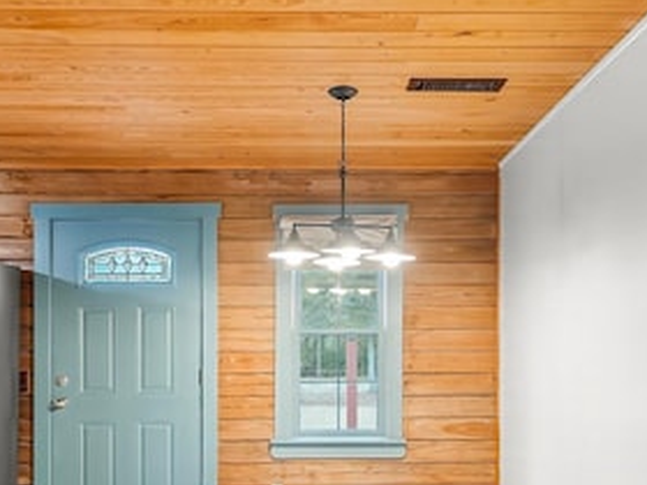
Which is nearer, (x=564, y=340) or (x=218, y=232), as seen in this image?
(x=564, y=340)

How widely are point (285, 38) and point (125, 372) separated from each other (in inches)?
113

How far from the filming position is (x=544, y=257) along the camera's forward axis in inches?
159

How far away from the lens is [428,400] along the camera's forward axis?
200 inches

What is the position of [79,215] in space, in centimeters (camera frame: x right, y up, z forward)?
(-152, 15, 516)

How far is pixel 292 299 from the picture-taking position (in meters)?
5.15

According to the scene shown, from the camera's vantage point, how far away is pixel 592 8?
266 cm

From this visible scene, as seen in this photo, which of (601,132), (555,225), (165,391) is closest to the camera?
(601,132)

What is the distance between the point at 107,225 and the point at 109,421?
1.24 m

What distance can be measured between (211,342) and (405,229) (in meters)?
1.42

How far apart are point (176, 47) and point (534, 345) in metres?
2.37

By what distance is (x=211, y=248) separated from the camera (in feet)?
16.9

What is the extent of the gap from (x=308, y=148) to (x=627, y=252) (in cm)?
220

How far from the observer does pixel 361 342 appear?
519 centimetres

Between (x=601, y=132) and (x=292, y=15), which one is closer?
(x=292, y=15)

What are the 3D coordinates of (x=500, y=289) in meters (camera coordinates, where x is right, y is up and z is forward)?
(1.12, -0.31, 5.11)

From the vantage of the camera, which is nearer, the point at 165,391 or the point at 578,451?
the point at 578,451

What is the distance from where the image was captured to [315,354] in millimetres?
5179

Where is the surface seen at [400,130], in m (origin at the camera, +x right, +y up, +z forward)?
(0.40, 0.57, 4.23)

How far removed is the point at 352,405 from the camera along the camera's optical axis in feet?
17.0

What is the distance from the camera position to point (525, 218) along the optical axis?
446 centimetres

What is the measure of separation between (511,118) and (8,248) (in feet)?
10.5

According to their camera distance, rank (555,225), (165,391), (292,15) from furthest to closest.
(165,391), (555,225), (292,15)
